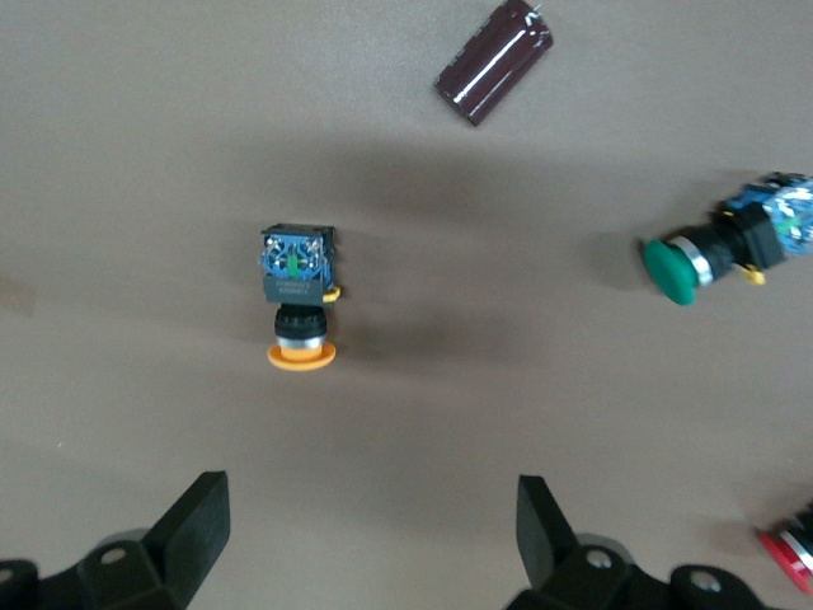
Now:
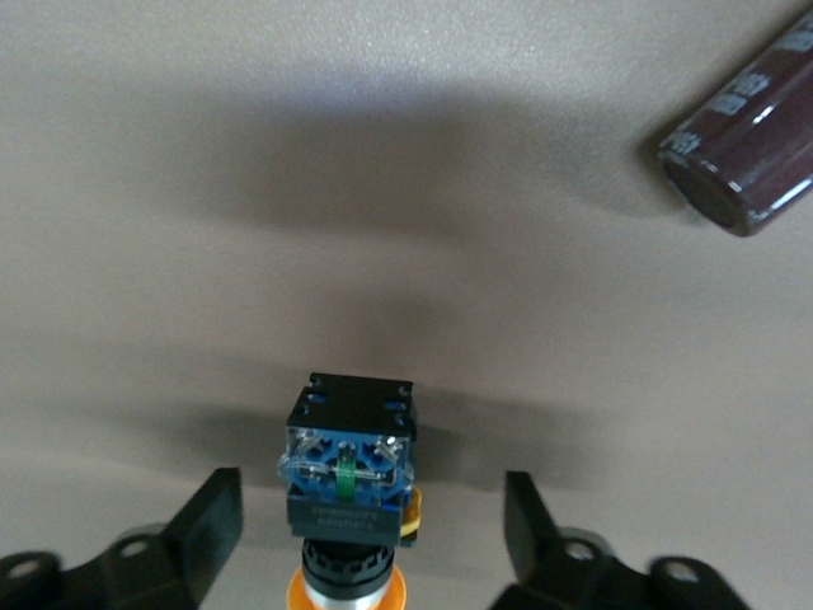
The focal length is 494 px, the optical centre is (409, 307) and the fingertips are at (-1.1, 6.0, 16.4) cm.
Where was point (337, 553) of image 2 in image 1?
[291, 312]
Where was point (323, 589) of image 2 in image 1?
[284, 334]
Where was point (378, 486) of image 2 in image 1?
[309, 268]
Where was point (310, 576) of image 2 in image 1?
[278, 329]
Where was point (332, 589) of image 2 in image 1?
[288, 333]
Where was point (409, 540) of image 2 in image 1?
[329, 305]
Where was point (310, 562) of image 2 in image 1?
[278, 322]
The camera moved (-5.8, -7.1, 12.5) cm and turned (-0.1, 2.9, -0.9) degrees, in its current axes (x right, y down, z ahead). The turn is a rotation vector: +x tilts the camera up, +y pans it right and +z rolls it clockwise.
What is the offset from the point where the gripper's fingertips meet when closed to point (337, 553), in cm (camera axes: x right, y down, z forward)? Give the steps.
In image 1: (291, 312)
Lens distortion: small
With the camera's turn undone = (291, 312) rotated by (0.1, -2.9, 0.9) degrees = (264, 309)
Disparity in y = 309 - 553 = -244 px
Pixels from centre = 309 - 307 = 2 px
Depth = (focal length * move down - pixels from centre * move ahead) / disparity = (494 * (-7.1) - 2 * 12.5) / (-244) = (-3507.4 - 25) / (-244) = -3532.4 / (-244) = 14.5 cm
Right of the camera = (x - centre x) * depth / focal length = (337 - 409) * 14.5 / 494 = -2.1 cm
Down from the camera = (y - centre y) * depth / focal length = (553 - 307) * 14.5 / 494 = 7.2 cm
From the fingertips = (right, down, depth) - fingertips = (-2.1, 7.2, 14.5) - (-1.1, 6.0, 16.4) = (-1.0, 1.2, -1.9) cm
Would the fingertips close on that exact spot? maybe
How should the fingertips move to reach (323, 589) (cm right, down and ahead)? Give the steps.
In image 1: (284, 334)
Lens distortion: small
With the camera's turn undone = (284, 334) rotated by (0.1, -2.9, 0.9) degrees = (257, 331)
Disparity in y = 331 - 589 = -258 px
Pixels from centre = 331 - 307 = 24 px
Depth = (focal length * move down - pixels from centre * move ahead) / disparity = (494 * (-7.1) - 24 * 12.5) / (-258) = (-3507.4 - 300) / (-258) = -3807.4 / (-258) = 14.8 cm
Right of the camera ~ -2.6 cm
Down from the camera ~ 8.6 cm
From the fingertips = (right, down, depth) - fingertips = (-2.6, 8.6, 14.8) - (-1.1, 6.0, 16.4) = (-1.5, 2.6, -1.6) cm
Would the fingertips close on that exact spot? no
